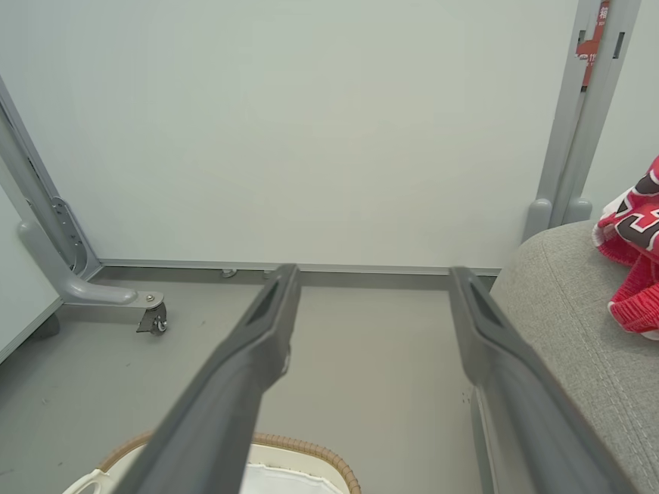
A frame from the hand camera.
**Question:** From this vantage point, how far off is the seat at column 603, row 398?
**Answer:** 23.2 cm

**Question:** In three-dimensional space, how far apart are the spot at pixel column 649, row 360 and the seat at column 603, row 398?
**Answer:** 4.1 cm

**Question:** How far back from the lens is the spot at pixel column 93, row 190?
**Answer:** 83.9 cm

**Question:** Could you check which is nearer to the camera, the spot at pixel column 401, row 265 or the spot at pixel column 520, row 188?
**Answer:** The spot at pixel column 520, row 188

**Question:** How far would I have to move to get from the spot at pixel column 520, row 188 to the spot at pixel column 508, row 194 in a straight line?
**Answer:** 2.4 cm

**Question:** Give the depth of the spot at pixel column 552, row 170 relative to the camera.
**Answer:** 62.7 cm

